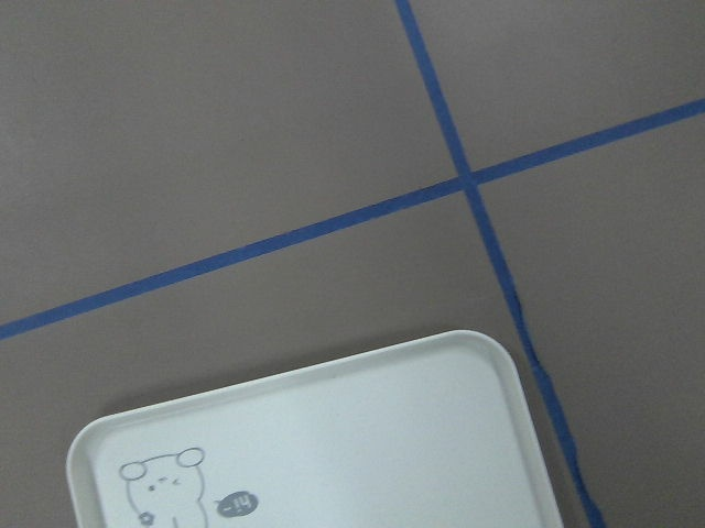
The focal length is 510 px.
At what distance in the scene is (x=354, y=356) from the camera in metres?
0.345

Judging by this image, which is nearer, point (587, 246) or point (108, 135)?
point (587, 246)

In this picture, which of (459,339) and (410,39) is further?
(410,39)

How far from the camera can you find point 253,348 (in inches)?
14.07

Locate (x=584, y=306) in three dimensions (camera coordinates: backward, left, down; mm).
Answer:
(-348, -157, 27)

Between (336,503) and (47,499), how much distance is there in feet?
0.664

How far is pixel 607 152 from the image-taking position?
0.356m

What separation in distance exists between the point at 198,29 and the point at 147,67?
4.8cm

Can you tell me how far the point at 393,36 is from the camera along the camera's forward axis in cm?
37.1

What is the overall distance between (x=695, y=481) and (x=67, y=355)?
0.436 meters

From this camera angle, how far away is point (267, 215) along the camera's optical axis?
0.365 metres

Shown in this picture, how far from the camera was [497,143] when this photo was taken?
1.183 feet

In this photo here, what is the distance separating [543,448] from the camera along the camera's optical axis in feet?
1.121

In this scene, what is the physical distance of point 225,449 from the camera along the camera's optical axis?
1.151 ft

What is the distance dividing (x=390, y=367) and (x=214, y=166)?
19.0 centimetres

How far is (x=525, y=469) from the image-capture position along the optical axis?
339mm

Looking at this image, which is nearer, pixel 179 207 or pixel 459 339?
pixel 459 339

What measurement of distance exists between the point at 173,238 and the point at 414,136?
187mm

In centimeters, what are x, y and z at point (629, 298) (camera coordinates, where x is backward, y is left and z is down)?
(-34.7, -18.7, 2.1)

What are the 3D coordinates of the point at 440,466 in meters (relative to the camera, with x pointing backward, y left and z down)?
(-0.343, -0.058, 0.134)

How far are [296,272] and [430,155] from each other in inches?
4.93
